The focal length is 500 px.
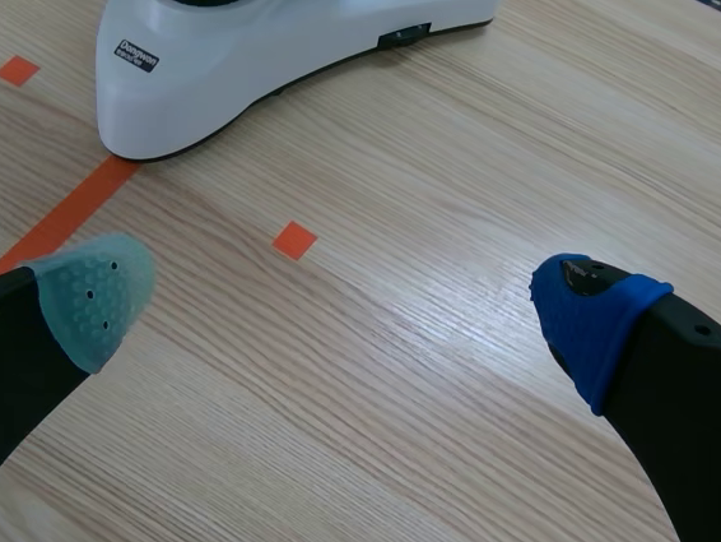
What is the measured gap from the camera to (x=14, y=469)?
236 millimetres

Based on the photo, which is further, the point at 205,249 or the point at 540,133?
the point at 540,133

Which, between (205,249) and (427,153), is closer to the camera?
(205,249)

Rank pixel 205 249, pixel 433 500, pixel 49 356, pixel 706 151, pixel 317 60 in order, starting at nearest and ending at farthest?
pixel 49 356 < pixel 433 500 < pixel 205 249 < pixel 317 60 < pixel 706 151

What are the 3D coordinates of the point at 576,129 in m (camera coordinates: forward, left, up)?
(0.347, -0.154, 0.101)

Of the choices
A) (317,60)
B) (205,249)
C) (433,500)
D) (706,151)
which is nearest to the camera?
(433,500)

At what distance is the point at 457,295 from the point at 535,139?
0.134 m

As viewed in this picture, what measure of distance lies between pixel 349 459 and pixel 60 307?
0.188 metres

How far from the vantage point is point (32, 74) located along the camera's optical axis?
32.1 centimetres

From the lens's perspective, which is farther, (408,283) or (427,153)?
(427,153)

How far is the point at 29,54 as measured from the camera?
32.7 cm

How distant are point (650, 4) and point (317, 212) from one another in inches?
13.86

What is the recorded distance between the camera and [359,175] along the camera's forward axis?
0.315 m

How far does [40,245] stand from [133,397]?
0.103 m

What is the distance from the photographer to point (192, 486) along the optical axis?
0.789 ft

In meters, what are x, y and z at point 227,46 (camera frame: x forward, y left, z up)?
(0.265, 0.071, 0.120)

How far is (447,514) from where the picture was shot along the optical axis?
0.246 meters

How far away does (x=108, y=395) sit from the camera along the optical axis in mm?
252

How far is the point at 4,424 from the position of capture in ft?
0.277

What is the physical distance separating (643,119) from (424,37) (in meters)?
0.173

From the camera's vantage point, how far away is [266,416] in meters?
0.256

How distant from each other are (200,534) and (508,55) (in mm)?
366

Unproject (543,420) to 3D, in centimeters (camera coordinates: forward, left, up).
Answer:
(26.7, -9.9, -8.1)
